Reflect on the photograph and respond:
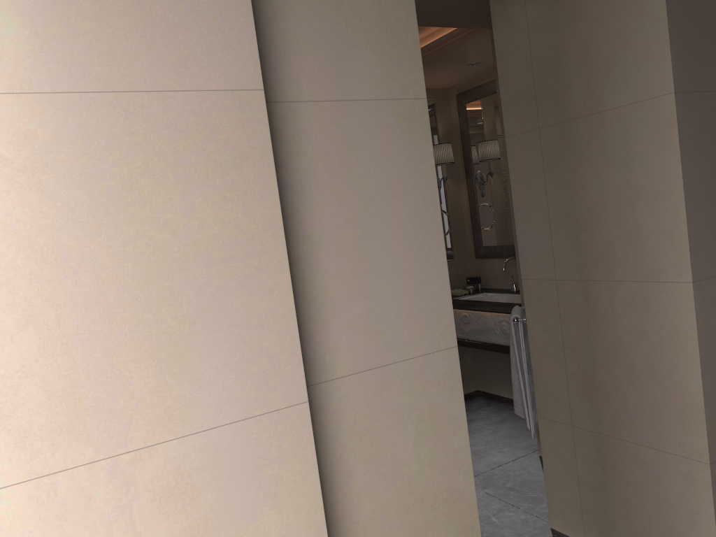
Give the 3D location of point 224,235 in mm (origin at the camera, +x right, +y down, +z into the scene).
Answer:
(-256, -62, 1187)

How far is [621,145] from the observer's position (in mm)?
2239

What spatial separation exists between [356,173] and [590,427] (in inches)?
67.5

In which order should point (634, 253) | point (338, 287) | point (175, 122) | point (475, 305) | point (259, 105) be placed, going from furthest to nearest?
point (475, 305) > point (634, 253) > point (338, 287) > point (259, 105) > point (175, 122)

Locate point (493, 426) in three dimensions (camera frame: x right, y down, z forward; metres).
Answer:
(0.93, 1.09, 4.26)

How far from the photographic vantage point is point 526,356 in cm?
315

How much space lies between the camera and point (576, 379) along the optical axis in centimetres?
259

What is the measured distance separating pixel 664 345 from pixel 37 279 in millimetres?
2024

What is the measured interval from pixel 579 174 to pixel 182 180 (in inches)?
69.0

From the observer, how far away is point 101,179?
42.6 inches

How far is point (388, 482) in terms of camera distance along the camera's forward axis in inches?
59.0

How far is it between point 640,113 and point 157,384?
185cm

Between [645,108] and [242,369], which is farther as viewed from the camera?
[645,108]

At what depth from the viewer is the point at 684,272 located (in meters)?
2.10

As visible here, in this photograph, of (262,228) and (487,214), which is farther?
(487,214)

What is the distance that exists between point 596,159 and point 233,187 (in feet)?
5.36

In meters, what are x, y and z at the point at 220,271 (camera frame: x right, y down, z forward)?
(-0.26, 0.01, 1.18)

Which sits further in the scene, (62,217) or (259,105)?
(259,105)

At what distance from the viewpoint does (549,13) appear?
7.96 ft

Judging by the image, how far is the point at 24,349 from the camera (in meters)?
1.02

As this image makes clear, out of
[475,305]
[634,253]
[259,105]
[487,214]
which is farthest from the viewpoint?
[487,214]

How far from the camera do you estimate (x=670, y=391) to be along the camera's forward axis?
2219 mm

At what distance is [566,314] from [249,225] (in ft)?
5.81
